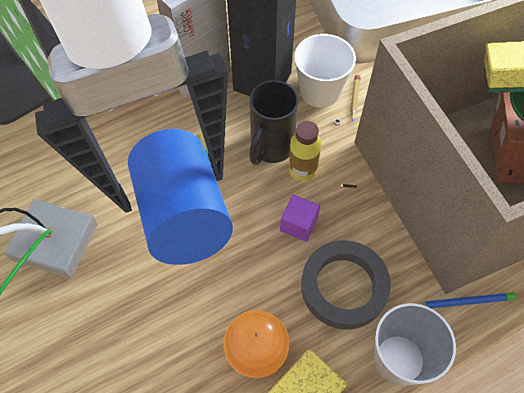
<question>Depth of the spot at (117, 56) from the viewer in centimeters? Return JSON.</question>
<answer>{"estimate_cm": 37}</answer>
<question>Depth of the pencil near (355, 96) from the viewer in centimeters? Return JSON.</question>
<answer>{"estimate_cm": 91}</answer>
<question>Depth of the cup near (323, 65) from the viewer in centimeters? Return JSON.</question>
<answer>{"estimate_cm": 92}</answer>
